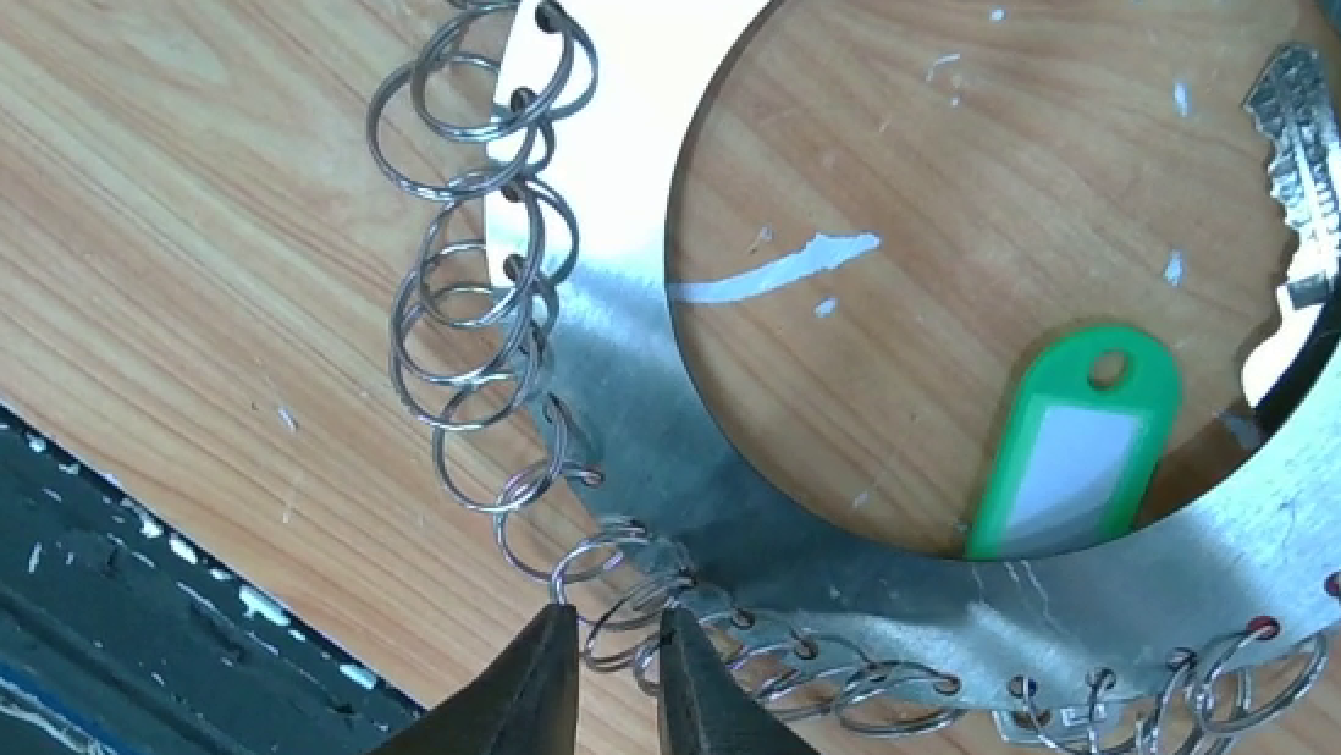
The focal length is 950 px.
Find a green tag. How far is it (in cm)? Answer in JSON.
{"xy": [1095, 409], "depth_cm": 13.5}
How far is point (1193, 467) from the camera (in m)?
0.137
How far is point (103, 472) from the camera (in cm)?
17.9
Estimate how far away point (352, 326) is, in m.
0.154
